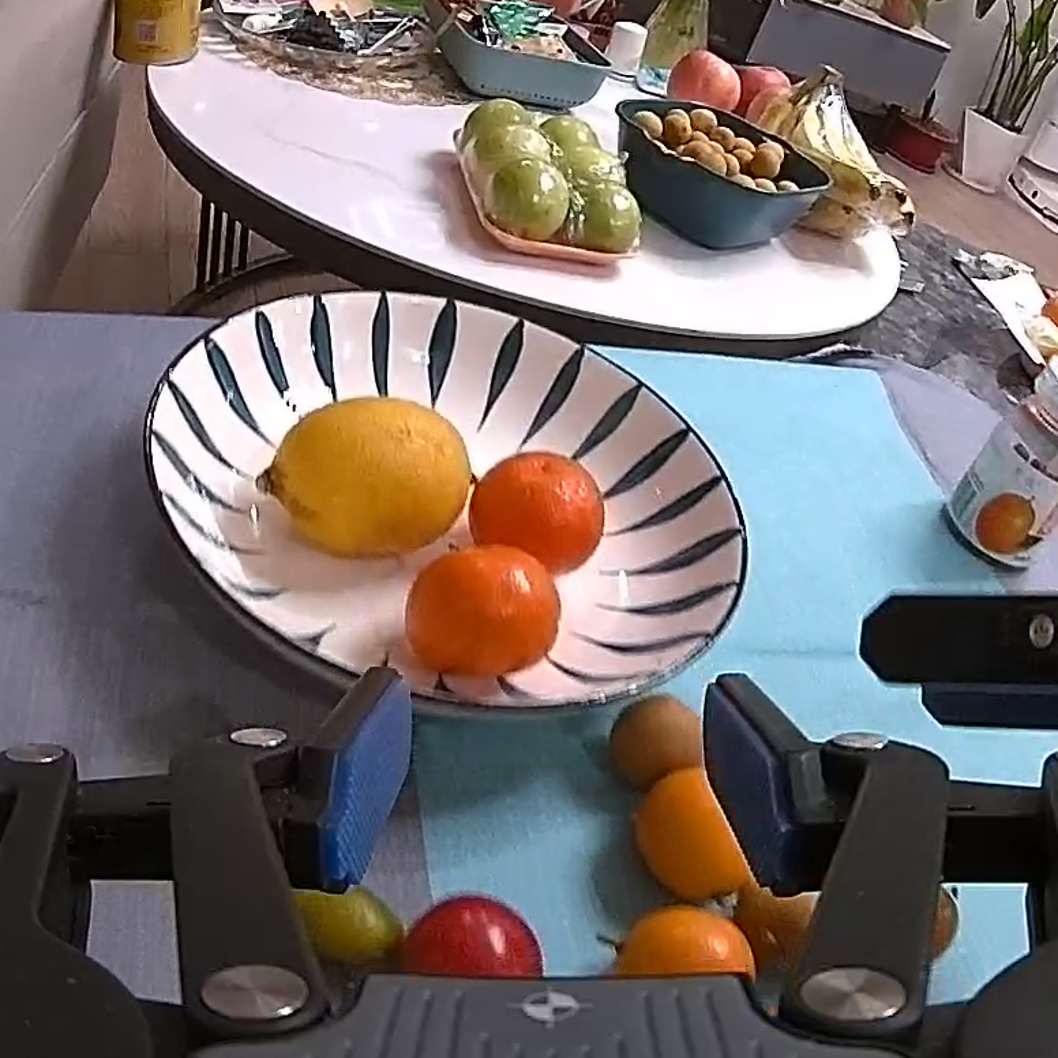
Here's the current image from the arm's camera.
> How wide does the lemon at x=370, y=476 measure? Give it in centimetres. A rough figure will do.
Approximately 6 centimetres.
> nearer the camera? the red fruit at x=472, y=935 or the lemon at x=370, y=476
The red fruit is nearer the lens.
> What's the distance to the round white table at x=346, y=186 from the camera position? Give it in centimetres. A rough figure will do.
Depth: 74 centimetres.
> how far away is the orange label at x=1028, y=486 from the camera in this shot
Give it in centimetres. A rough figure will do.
That's 38 centimetres.
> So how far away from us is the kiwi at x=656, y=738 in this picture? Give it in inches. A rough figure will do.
That's 10 inches.
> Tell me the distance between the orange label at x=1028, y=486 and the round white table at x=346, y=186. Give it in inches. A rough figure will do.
~21 inches
